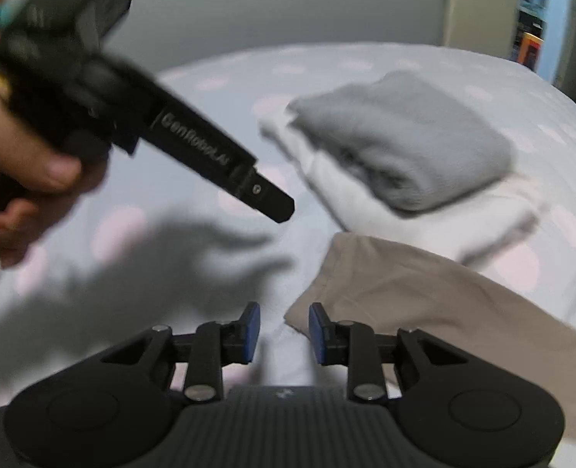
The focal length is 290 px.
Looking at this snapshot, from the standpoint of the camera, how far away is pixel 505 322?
188 mm

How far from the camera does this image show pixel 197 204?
29.9 centimetres

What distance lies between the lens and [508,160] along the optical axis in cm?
23.6

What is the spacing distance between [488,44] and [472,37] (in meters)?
0.201

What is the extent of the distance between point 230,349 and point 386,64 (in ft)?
2.285

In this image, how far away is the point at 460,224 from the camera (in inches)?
8.16

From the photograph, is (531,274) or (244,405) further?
(531,274)

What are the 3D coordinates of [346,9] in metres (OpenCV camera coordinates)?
(0.303, -1.179, 1.148)

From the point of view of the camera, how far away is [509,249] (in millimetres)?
247

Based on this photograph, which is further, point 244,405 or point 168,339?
point 168,339

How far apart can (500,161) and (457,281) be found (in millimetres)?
149

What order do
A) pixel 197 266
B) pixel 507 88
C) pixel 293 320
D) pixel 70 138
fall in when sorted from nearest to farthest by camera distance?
pixel 70 138, pixel 293 320, pixel 197 266, pixel 507 88

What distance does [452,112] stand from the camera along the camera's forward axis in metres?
0.258

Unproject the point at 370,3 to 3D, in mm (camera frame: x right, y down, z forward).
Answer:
(440, -1243, 1130)

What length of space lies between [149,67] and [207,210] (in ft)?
4.166

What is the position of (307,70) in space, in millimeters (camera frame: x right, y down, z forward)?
(39, -335, 520)

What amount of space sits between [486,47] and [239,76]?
6.458ft

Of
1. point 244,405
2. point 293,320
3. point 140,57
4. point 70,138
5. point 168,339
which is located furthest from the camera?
point 140,57

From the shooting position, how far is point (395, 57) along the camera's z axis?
611 mm

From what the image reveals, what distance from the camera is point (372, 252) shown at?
0.712ft

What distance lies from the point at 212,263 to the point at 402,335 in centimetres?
20.1

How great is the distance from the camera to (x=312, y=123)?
27.9 cm

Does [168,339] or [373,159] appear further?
[373,159]
